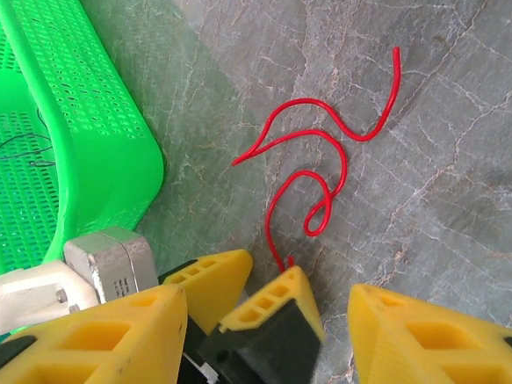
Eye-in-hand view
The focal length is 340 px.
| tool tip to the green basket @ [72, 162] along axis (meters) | 0.12 |
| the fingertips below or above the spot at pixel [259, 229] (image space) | below |
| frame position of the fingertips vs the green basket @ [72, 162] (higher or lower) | lower |
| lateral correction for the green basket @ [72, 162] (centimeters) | 12 left |
